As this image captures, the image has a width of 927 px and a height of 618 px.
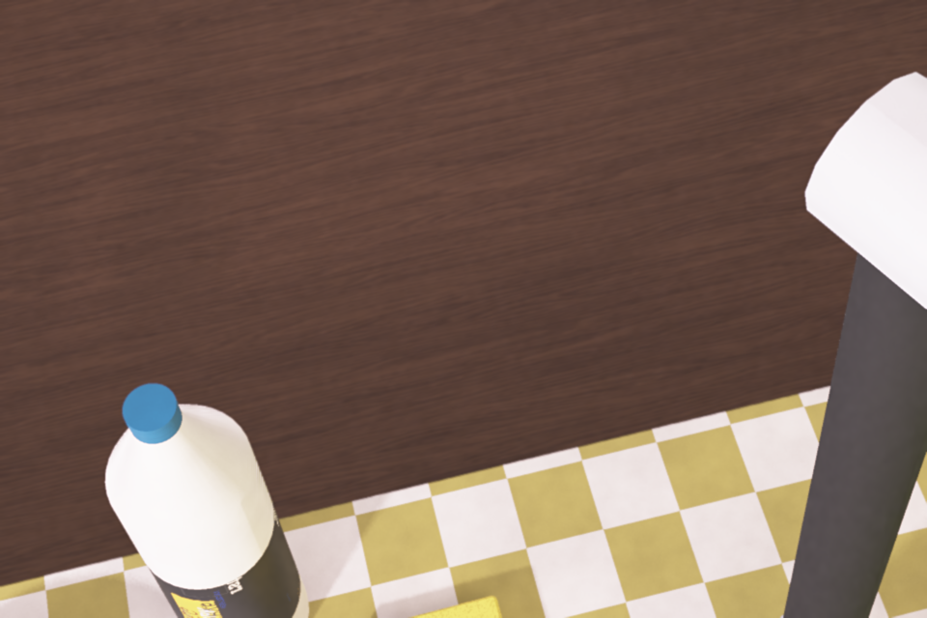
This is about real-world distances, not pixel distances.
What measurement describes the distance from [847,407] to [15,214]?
164.9cm

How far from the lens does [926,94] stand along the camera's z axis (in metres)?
0.522

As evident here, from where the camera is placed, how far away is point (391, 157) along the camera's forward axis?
2.113 metres

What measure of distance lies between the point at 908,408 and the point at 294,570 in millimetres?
566

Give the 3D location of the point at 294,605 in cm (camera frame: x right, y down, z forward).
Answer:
(-11.6, 20.3, 109.5)

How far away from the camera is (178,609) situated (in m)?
1.045

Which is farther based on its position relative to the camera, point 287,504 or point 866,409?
point 287,504

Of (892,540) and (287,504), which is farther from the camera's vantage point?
(287,504)

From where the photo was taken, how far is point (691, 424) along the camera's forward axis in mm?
1206

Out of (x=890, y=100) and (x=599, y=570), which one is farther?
(x=599, y=570)

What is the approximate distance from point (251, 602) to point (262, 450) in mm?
871

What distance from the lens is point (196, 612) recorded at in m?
1.029

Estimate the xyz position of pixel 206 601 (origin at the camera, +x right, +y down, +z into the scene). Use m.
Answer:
(-0.162, 0.184, 1.009)

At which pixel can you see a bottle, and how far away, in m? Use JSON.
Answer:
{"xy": [201, 512], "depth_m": 0.921}

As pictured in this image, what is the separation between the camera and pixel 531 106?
2.144 metres

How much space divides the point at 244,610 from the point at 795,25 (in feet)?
4.678

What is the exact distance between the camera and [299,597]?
110.8 centimetres

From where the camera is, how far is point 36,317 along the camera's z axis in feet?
6.609
